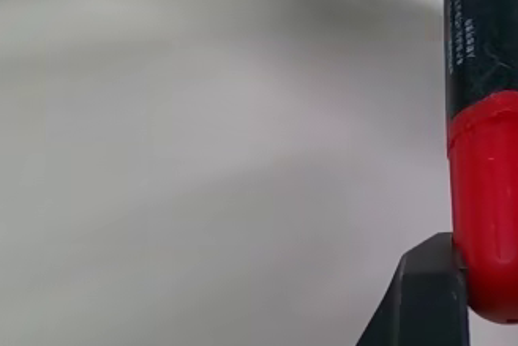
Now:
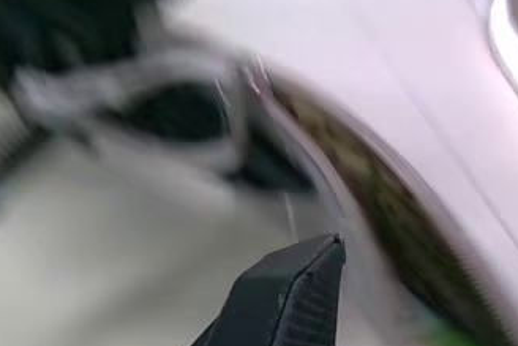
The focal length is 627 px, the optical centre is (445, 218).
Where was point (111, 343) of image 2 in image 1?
out of view
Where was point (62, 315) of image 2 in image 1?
out of view
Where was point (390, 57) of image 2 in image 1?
out of view
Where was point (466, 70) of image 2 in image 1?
out of view
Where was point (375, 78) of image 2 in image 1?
out of view
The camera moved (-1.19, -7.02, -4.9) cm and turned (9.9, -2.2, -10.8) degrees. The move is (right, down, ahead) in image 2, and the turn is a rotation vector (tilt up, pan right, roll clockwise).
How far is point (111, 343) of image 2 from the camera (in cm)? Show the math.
In image 1: out of view, so can't triangulate
Depth ≈ 21.6 cm
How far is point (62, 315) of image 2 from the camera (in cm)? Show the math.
In image 1: out of view, so can't triangulate
Depth ≈ 21.3 cm
